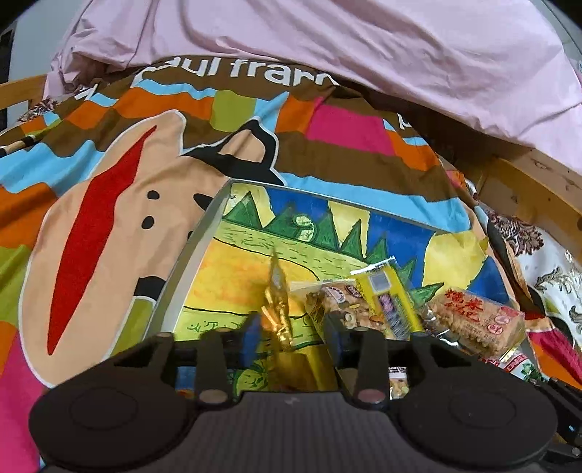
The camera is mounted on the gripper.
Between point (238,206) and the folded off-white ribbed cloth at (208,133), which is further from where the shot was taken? No folded off-white ribbed cloth in view.
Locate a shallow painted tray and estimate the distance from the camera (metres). (189,255), 0.222 m
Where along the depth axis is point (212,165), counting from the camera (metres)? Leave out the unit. 0.297
